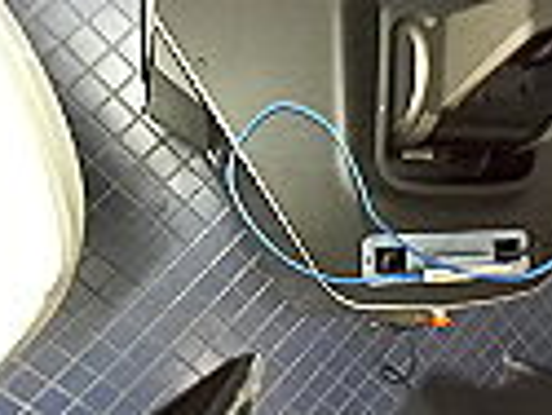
I want the one farther from the camera, pixel <527, 90> or the blue mosaic floor near <161, 311>. Answer in a sentence.
=> Between pixel <527, 90> and the blue mosaic floor near <161, 311>, the one lying at greater depth is the blue mosaic floor near <161, 311>.
Which is further into the scene, pixel <209, 64> or pixel <77, 350>? Answer in a sentence.
=> Of pixel <209, 64> and pixel <77, 350>, the more remote from the camera is pixel <77, 350>.
How far away from the viewer does pixel <492, 262> sit? Answer in a sentence.
=> Pixel <492, 262> is at a depth of 43 cm.
Camera-to-pixel <245, 28> range? Answer in a sentence.
=> Seen from the camera, pixel <245, 28> lies at a depth of 40 cm.
please estimate depth for pixel <262, 192>
Answer in a sentence.
=> The image puts pixel <262, 192> at a depth of 41 cm.
Given 100 cm, is pixel <55, 33> nearer the camera than that? Yes or no?
=> Yes.
